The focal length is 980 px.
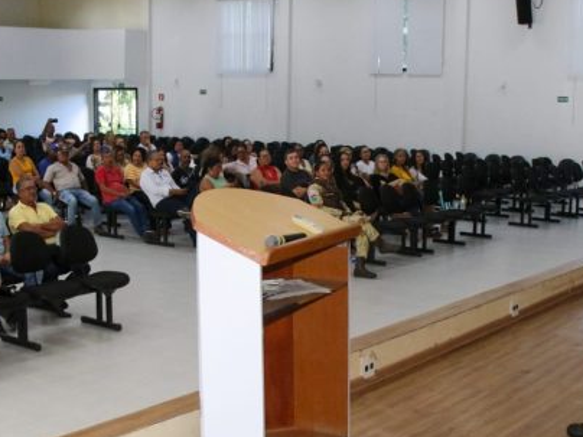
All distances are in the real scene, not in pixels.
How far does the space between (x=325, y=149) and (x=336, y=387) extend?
9.30m

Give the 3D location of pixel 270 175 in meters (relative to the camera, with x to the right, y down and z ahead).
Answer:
(-0.27, -0.55, 12.51)

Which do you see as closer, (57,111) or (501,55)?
(501,55)

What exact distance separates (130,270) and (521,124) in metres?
9.25

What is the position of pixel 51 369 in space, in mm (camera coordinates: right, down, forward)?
(-1507, 951, 6029)

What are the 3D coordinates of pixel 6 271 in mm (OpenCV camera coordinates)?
(-2122, 396, 7154)

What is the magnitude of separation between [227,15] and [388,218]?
10.5 meters

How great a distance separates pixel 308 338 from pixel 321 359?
11 centimetres

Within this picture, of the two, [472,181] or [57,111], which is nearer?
[472,181]

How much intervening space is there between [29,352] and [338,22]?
12.9m

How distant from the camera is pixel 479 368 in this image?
6.18 metres

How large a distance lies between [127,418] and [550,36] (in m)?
13.3

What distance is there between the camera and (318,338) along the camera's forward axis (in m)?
4.40

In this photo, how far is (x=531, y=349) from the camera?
21.9 ft

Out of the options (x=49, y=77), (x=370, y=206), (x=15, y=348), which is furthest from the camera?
(x=49, y=77)

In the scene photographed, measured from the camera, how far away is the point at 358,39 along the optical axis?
712 inches

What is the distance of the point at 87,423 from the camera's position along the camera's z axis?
5.04m

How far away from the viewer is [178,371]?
19.8 ft

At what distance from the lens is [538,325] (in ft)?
24.2

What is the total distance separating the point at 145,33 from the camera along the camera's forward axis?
68.3ft

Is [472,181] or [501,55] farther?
[501,55]

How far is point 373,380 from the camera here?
575 centimetres

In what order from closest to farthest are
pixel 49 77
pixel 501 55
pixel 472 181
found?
pixel 472 181 < pixel 501 55 < pixel 49 77
